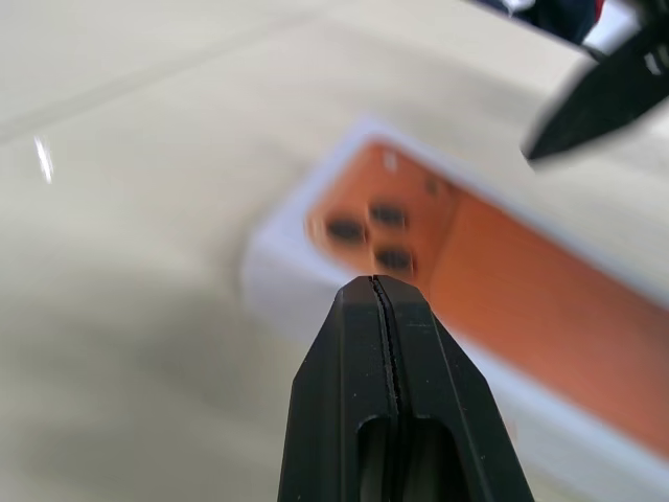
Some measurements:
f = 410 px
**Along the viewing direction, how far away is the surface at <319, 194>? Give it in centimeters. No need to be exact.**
Looks like 14 cm.

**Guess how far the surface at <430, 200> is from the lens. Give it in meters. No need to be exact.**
It's about 0.14 m away.

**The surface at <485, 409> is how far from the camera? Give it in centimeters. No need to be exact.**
Looks like 6 cm.

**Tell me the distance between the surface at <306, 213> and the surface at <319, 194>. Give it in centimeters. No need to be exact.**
Best guess: 1 cm.

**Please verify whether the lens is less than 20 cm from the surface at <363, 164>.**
yes

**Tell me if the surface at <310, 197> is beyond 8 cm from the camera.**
yes

